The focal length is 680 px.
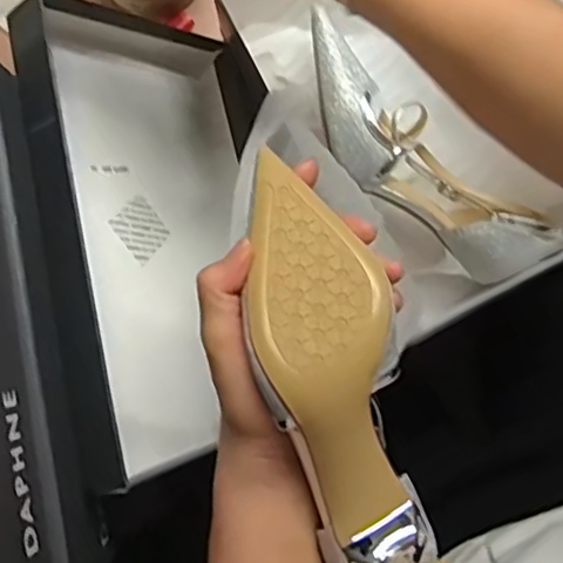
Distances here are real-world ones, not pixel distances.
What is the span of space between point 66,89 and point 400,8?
0.240 meters

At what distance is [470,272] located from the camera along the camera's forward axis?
50.1 centimetres

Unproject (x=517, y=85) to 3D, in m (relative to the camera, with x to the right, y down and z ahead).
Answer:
(0.116, -0.096, 0.318)

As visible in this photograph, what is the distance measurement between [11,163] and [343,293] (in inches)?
8.09

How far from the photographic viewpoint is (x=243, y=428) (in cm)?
35.1

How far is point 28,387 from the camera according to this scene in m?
0.363

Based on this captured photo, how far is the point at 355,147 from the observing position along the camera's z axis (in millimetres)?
483

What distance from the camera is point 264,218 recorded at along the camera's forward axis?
34.9 centimetres

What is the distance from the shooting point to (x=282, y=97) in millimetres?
465

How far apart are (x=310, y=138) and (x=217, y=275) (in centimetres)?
17.4

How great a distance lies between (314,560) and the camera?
0.375 metres

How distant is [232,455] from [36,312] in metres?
0.131

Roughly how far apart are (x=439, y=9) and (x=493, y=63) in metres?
0.038

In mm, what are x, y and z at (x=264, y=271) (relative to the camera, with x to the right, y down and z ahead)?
(-8, -7, 339)

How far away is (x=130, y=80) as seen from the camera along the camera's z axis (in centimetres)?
49.5

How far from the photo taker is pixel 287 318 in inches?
13.05

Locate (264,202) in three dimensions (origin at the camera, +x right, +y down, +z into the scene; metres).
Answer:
(-0.009, -0.043, 0.352)
